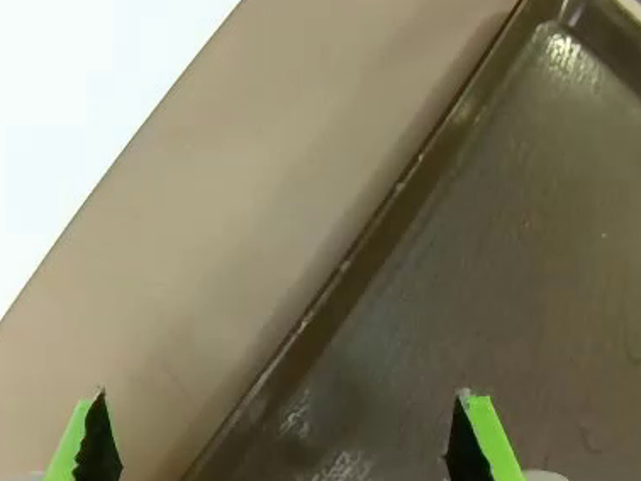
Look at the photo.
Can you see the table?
Yes
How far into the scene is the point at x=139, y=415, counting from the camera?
23.4 centimeters
